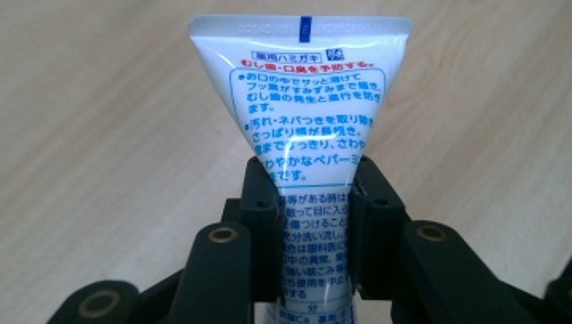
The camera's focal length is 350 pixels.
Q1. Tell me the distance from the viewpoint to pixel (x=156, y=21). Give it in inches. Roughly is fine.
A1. 8

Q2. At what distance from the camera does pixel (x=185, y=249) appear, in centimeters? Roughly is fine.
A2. 18

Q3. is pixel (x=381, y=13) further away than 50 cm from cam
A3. no

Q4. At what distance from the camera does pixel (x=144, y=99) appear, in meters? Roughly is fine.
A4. 0.20

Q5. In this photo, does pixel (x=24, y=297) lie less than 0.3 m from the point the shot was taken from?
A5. yes

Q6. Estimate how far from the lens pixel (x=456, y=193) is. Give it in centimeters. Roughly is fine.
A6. 20

